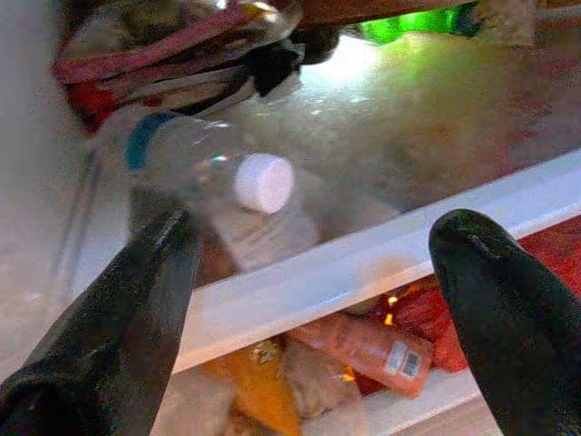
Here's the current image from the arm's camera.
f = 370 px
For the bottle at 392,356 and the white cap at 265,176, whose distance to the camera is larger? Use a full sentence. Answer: Looking at the bottle at 392,356 and the white cap at 265,176, the one further back is the bottle.
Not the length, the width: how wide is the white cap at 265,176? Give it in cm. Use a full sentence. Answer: The white cap at 265,176 is approximately 2.8cm in width.
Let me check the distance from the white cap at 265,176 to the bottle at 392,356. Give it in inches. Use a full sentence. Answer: A straight line from the white cap at 265,176 to the bottle at 392,356 would be 8.6in long.
